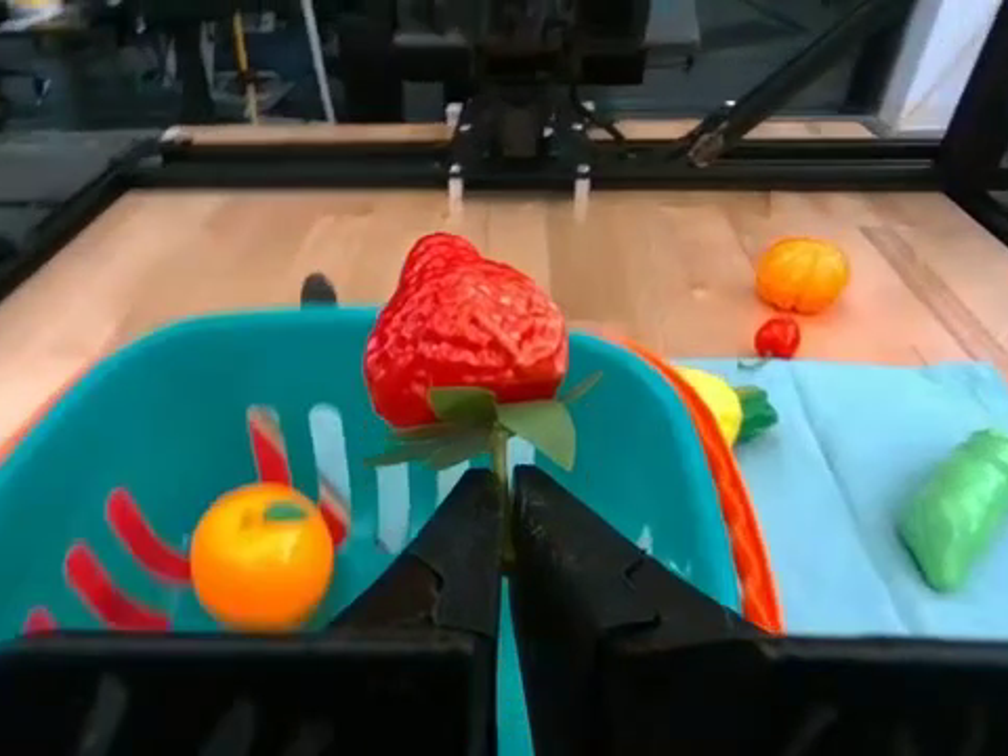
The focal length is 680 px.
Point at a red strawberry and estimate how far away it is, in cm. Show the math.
Pixel: (469, 328)
Edges: (368, 341), (553, 302)
Apparent size = sqrt((553 - 368)^2 + (341 - 302)^2) = 189 px
Physical size ≈ 3.3 cm
Distance = focal length * physical size / apparent size = 680 * 3.3 / 189 = 11.9 cm
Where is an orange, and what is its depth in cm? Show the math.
Pixel: (259, 555)
Edges: (190, 557), (332, 557)
Apparent size = 332 - 190 = 142 px
Physical size ≈ 5.1 cm
Distance = focal length * physical size / apparent size = 680 * 5.1 / 142 = 24.4 cm
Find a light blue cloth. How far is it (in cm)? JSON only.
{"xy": [876, 421], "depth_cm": 34.0}
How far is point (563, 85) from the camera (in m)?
0.573
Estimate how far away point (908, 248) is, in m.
0.487
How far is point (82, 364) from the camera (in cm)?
41.4
